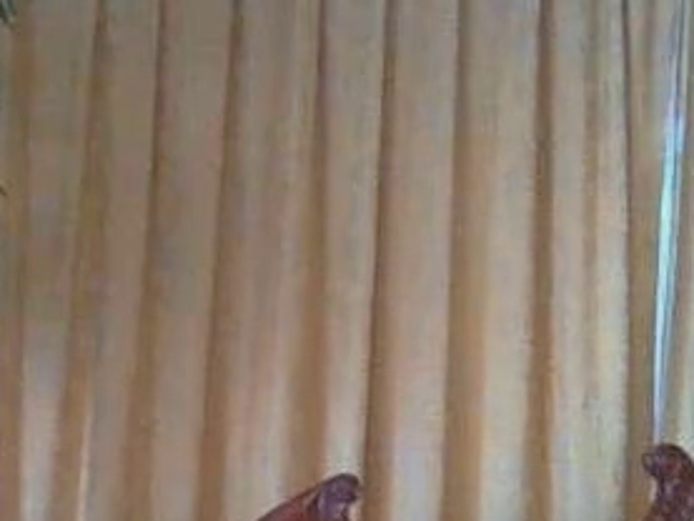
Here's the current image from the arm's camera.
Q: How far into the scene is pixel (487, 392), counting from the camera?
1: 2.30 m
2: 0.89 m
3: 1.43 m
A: 1
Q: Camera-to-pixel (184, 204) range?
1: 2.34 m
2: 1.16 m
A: 1
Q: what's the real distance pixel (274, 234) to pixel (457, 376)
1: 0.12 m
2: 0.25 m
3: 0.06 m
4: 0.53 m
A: 4
